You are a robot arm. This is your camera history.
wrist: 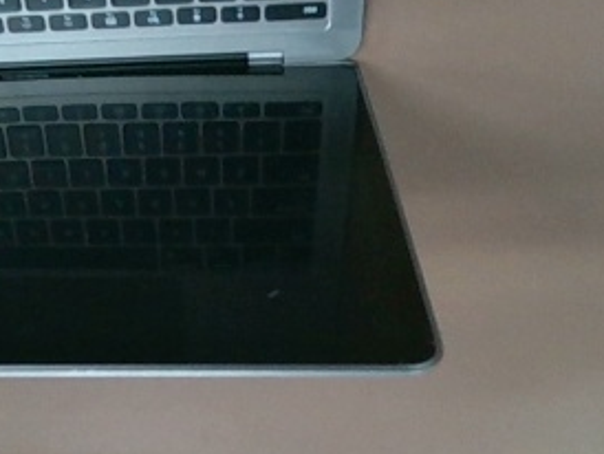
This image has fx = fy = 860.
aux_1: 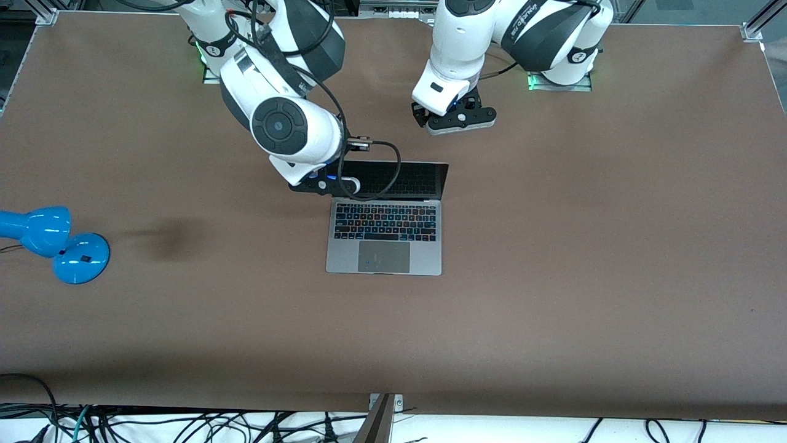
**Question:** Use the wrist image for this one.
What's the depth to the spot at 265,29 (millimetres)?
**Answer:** That's 381 millimetres.

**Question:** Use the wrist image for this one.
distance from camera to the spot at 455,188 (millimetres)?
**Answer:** The camera is 433 millimetres from the spot at 455,188.

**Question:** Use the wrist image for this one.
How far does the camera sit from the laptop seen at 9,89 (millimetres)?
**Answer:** 372 millimetres, roughly.

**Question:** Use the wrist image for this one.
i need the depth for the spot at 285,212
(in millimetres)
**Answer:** About 282 millimetres.

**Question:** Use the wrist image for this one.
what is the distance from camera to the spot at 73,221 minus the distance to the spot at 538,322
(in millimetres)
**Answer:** Just about -200 millimetres.

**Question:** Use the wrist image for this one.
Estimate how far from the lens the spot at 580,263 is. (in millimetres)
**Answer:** Maybe 459 millimetres.

